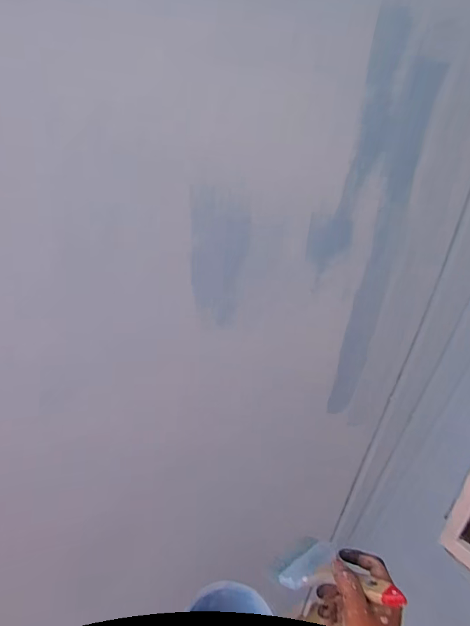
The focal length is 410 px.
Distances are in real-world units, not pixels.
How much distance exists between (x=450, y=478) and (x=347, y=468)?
27.3 cm

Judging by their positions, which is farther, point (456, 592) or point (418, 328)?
point (456, 592)

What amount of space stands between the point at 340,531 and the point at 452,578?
328 mm

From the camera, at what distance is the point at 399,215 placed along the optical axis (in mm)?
700

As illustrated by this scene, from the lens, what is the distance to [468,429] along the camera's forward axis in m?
1.01

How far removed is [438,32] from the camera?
0.55 metres

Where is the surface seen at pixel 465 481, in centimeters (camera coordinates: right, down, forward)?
(59.5, 43.5, 107.1)

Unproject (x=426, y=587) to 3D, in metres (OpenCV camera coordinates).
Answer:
(0.530, 0.760, 1.145)

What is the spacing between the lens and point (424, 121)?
61.9cm

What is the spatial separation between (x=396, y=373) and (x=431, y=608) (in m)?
0.73

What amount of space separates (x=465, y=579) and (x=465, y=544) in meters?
0.10

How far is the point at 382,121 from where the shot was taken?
1.860ft

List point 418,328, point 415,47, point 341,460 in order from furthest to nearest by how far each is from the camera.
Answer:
point 341,460 > point 418,328 > point 415,47

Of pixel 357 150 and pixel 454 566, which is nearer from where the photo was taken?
pixel 357 150

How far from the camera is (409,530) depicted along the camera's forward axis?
1165 millimetres

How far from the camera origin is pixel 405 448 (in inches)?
42.00

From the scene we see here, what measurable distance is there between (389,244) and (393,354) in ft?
1.11

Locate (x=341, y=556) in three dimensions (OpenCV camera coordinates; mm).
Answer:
(142, 325, 553)

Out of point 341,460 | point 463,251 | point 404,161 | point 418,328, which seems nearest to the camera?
point 404,161

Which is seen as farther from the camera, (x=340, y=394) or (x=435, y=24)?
(x=340, y=394)

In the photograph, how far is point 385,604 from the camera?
472 millimetres

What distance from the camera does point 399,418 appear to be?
102.4cm

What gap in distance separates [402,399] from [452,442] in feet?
0.60
